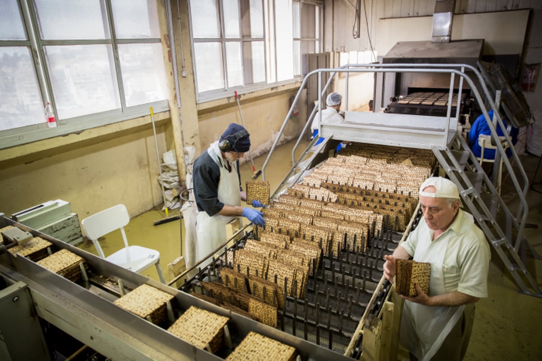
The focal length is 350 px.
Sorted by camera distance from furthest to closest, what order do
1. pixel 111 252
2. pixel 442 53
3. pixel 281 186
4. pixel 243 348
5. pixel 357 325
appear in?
1. pixel 442 53
2. pixel 111 252
3. pixel 281 186
4. pixel 357 325
5. pixel 243 348

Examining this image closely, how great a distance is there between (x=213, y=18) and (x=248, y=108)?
7.36ft

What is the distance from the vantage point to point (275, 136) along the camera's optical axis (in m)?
9.73

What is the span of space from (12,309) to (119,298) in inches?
16.8

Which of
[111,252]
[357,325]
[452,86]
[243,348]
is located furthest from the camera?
[111,252]

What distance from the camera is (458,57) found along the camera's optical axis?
6.36 meters

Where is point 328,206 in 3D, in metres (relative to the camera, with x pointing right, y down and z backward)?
(0.50, 0.23, -3.03)

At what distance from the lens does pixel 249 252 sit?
2.39m

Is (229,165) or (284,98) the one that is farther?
(284,98)

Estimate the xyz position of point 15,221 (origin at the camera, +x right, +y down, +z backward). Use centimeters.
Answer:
(-165, 27, -225)

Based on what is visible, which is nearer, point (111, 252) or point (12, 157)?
point (12, 157)

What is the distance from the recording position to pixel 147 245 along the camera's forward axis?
517cm

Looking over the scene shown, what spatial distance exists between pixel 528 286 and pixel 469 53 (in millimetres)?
4389

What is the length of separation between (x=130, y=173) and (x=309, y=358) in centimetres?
524

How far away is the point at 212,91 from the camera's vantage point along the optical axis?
7027mm

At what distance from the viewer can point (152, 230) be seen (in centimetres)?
558

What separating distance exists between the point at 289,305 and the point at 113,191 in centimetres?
439

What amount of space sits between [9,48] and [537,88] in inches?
388

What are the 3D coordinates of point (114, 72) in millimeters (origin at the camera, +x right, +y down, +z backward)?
(-2356, -1617, -5223)

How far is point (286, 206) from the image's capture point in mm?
3053

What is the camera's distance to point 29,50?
427cm

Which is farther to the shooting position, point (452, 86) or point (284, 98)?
point (284, 98)

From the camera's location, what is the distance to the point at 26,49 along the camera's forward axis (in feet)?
13.9
